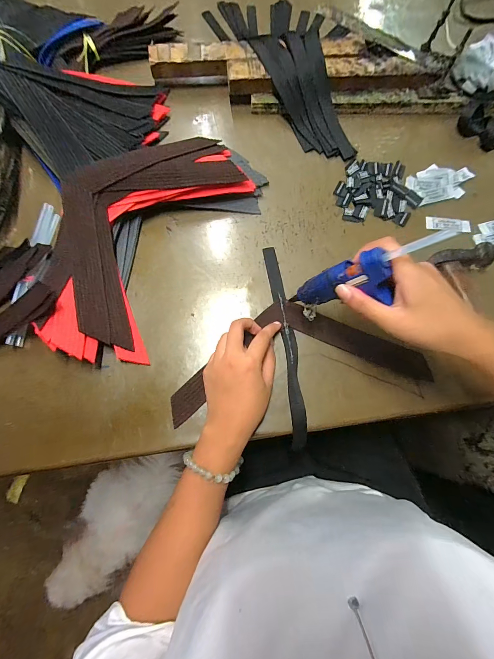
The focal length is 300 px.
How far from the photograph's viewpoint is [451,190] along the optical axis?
42.9 cm

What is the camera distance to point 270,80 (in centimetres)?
43.1

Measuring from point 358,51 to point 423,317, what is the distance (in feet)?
1.48

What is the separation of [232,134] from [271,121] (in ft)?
0.21

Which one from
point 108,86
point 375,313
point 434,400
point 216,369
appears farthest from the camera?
point 108,86

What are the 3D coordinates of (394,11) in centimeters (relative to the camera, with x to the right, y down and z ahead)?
(26.7, -57.5, 53.4)

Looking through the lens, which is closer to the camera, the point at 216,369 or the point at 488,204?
the point at 216,369

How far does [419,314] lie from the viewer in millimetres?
254

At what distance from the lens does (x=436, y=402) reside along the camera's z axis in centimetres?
35.8

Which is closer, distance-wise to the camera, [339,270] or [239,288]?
[339,270]

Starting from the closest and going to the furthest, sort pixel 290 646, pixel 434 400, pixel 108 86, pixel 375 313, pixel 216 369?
pixel 290 646 → pixel 375 313 → pixel 216 369 → pixel 434 400 → pixel 108 86

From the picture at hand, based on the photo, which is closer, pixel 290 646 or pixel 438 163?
pixel 290 646

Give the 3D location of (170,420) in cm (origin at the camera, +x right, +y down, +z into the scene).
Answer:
(-8.9, 10.5, 34.2)

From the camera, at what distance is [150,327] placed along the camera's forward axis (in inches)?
14.41

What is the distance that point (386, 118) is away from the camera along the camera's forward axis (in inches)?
18.47

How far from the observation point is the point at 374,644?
169 mm

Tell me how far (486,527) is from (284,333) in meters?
0.69

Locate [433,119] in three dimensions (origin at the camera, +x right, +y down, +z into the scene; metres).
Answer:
(0.297, -0.335, 0.471)

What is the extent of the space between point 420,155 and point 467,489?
72.1 cm

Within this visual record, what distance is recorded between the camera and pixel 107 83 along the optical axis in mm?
435

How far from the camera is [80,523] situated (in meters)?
0.89

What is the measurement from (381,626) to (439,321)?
0.22 meters

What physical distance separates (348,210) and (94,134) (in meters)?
0.36
